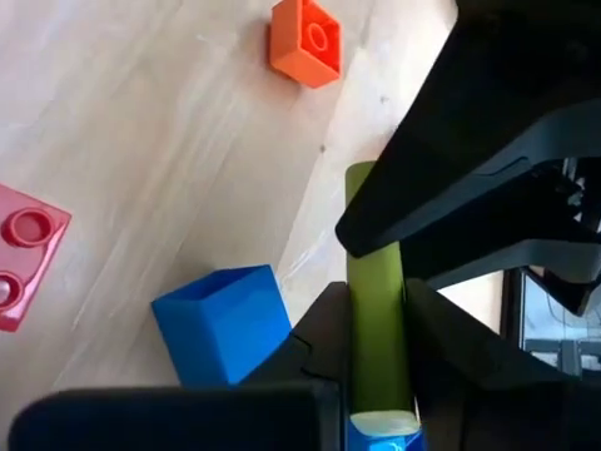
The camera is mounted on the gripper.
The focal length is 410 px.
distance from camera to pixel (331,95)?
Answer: 22.9 centimetres
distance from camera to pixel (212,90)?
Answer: 17.0 centimetres
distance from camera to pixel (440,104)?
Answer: 10.5 centimetres
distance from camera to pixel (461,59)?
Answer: 10.7 centimetres
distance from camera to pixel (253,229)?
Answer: 17.8 centimetres
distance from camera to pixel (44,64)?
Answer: 12.6 centimetres
